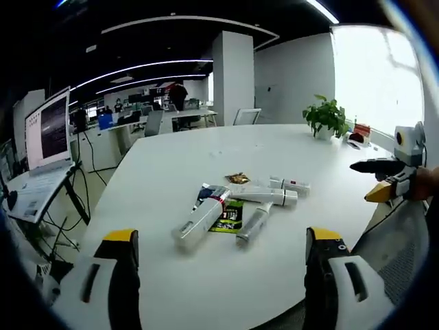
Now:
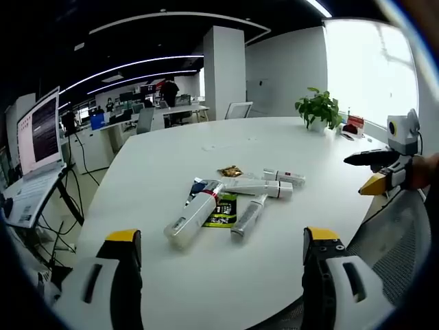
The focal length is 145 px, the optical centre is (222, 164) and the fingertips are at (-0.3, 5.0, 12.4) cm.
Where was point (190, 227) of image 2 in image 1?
[197, 231]
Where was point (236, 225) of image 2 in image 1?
[241, 230]
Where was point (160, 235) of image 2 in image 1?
[166, 237]
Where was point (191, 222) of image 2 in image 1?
[198, 226]
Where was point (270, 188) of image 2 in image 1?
[276, 196]
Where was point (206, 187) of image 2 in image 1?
[214, 193]
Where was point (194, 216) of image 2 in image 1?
[201, 220]
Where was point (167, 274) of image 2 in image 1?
[172, 275]
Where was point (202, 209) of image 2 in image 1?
[209, 214]
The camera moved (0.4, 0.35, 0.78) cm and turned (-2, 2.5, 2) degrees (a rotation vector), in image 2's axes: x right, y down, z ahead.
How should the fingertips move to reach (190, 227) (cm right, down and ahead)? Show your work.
Match in image 1: (197, 231)
Lens distortion: small
With the camera's turn undone = (197, 231) rotated by (2, -2.5, -2) degrees = (193, 226)
Parallax in x = 193 - 190 = 3 px, too small to triangulate
Depth ~ 23.3 cm
Right of the camera ~ -5.7 cm
Down from the camera ~ 10.9 cm
From the fingertips = (right, down, depth) - fingertips = (-5.7, 10.9, 23.3) - (-0.3, 5.0, 12.4) = (-5.4, 5.9, 10.9) cm
Between the fingers? no
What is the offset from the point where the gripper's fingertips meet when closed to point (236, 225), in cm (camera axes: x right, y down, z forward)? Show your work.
Match in image 1: (241, 230)
Lens distortion: small
With the camera's turn undone = (241, 230) rotated by (2, -2.5, -2) degrees = (237, 223)
Parallax in y = 223 - 225 = -2 px, too small to triangulate
Depth ~ 23.8 cm
Right of the camera ~ 2.3 cm
Down from the camera ~ 10.6 cm
From the fingertips = (right, down, depth) - fingertips = (2.3, 10.6, 23.8) - (-0.3, 5.0, 12.4) = (2.6, 5.6, 11.4) cm
Between the fingers? no
